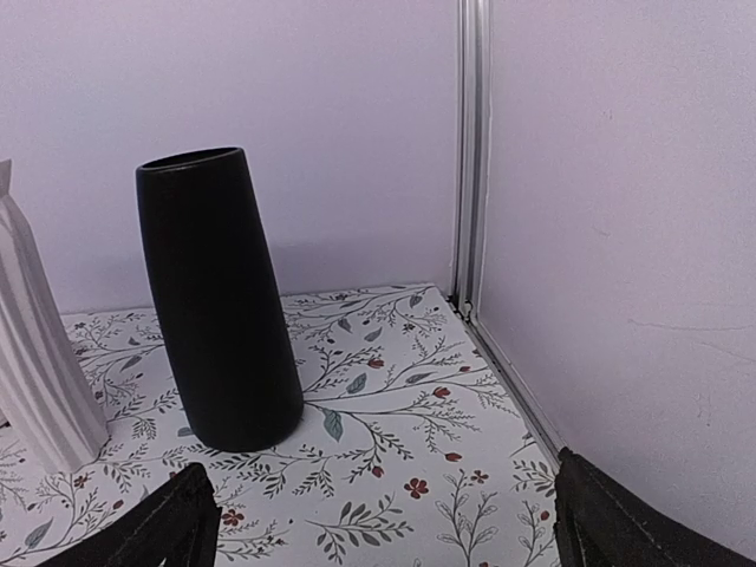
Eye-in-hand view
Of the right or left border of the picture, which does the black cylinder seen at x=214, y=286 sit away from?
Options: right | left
right
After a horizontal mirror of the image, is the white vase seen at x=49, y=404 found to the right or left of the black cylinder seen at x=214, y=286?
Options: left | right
right
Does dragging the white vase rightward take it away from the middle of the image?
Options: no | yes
no
